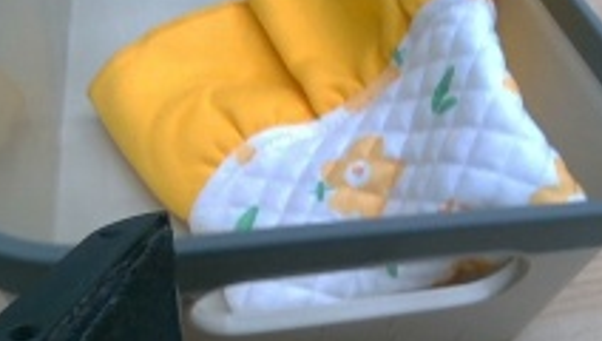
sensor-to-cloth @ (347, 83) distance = 23cm.
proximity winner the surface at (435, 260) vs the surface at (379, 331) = The surface at (435, 260).
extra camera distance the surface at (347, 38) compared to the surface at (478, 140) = 6cm.
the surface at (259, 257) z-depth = 13cm.
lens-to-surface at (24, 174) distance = 21cm.
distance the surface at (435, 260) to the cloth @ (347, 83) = 10cm.
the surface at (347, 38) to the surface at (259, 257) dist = 13cm.
